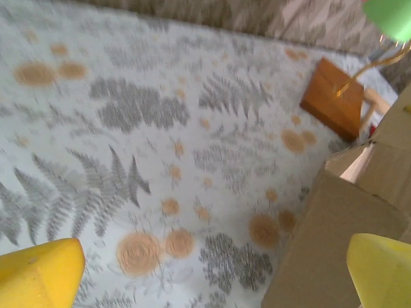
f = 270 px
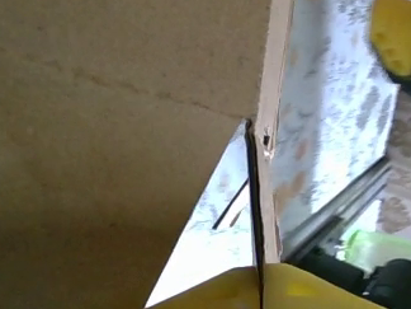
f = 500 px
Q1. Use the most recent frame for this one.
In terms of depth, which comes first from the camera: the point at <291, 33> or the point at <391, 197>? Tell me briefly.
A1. The point at <291, 33>.

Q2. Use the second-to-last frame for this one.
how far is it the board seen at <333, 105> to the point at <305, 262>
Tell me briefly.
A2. 412 mm

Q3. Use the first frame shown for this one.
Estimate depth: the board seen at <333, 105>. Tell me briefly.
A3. It's about 505 mm away.

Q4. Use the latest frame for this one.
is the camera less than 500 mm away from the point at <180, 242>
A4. Yes.

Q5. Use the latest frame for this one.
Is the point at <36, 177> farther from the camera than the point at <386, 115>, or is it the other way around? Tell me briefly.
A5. Farther: the point at <386, 115>

